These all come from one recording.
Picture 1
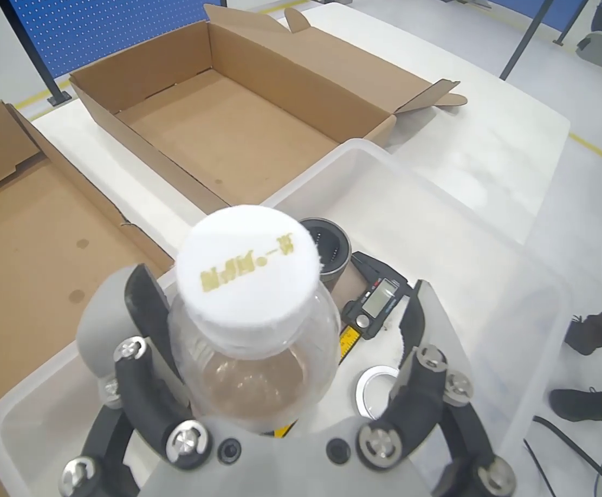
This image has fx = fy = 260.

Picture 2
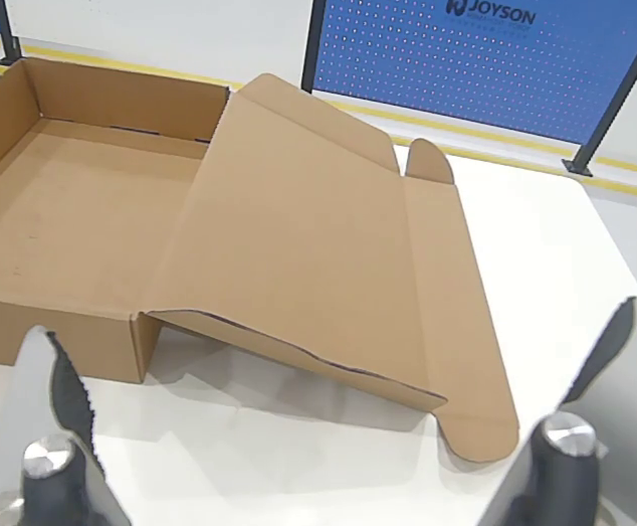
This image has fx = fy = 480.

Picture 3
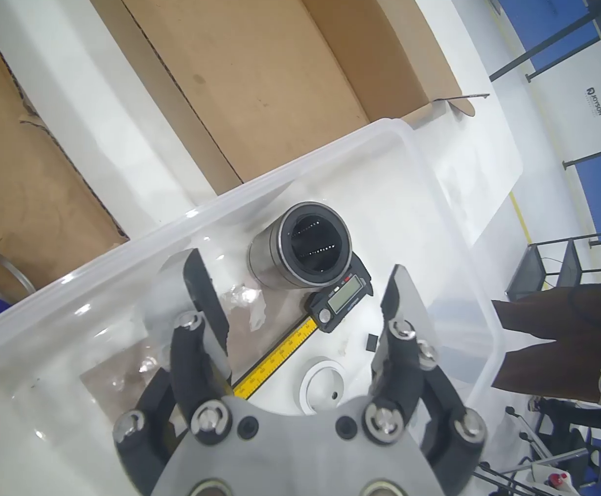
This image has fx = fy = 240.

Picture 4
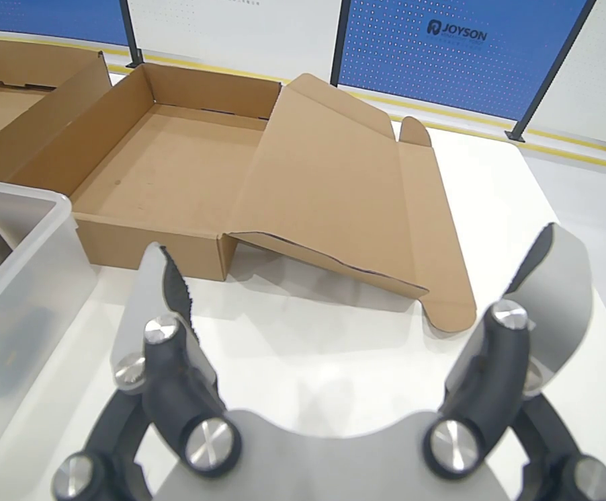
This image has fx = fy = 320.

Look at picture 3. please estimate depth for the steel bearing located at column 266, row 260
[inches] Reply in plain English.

The distance between the lens and the steel bearing located at column 266, row 260 is 5.8 inches.

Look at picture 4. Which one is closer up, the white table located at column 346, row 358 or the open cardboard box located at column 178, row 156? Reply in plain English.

Of the white table located at column 346, row 358 and the open cardboard box located at column 178, row 156, the shallower in depth is the white table.

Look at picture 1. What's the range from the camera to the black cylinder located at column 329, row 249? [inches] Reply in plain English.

From where the picture was taken, the black cylinder located at column 329, row 249 is about 7.9 inches away.

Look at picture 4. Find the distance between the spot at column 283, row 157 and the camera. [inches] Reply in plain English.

The depth of the spot at column 283, row 157 is 14.4 inches.

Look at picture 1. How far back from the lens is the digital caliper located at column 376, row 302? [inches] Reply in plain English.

The range from the camera to the digital caliper located at column 376, row 302 is 9.2 inches.

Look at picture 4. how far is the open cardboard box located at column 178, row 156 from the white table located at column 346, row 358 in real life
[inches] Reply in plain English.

A string stretched from the white table located at column 346, row 358 to the open cardboard box located at column 178, row 156 would measure 13.4 inches.

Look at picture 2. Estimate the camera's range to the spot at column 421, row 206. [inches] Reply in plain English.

The distance from the camera to the spot at column 421, row 206 is 19.9 inches.

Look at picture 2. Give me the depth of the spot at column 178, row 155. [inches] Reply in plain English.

The range from the camera to the spot at column 178, row 155 is 20.2 inches.

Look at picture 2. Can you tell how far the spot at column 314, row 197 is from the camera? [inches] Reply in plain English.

The range from the camera to the spot at column 314, row 197 is 17.0 inches.

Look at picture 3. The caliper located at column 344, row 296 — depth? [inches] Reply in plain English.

Looking through the camera, the caliper located at column 344, row 296 is about 8.3 inches away.

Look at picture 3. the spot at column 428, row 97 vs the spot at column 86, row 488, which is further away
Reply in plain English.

For the spot at column 428, row 97 versus the spot at column 86, row 488, the deeper object is the spot at column 428, row 97.

